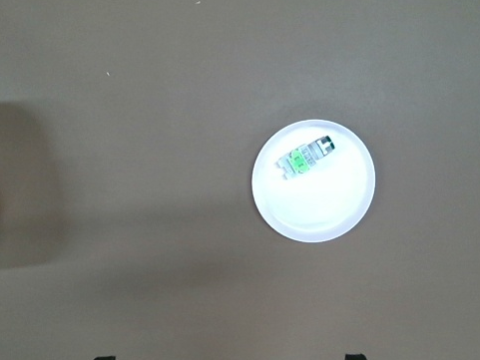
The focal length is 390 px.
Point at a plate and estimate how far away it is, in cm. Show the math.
Pixel: (315, 205)
Opposite edges: (251, 180), (374, 180)
Span in the image = 374 - 251 = 123 px
True span ~ 18.4 cm
Distance from the camera = focal length * true span / span in the image = 390 * 18.4 / 123 = 58.3 cm
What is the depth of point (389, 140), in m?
0.580
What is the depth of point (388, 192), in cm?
59.5
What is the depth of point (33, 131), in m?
0.589
